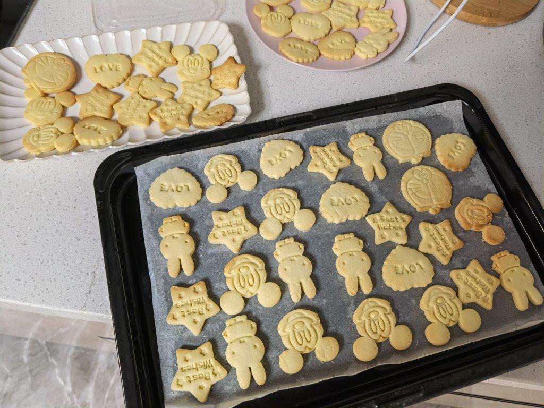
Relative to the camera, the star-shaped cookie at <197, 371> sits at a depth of 48.6 cm.
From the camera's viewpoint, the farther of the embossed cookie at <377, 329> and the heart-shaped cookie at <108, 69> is the heart-shaped cookie.
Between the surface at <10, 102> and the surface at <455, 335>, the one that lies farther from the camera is the surface at <10, 102>.
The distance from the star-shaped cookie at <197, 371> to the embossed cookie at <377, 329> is 16.5 cm.
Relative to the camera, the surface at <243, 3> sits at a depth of 67.3 cm.
